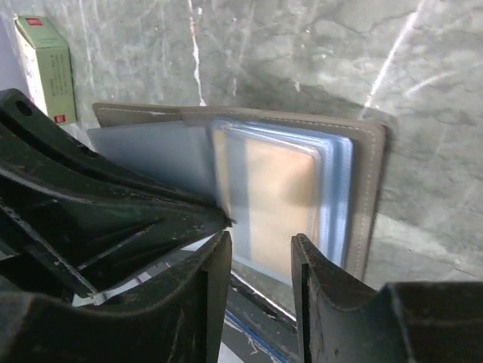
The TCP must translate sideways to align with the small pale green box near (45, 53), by 23.8 cm left.
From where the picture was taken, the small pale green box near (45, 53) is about 34.1 cm away.
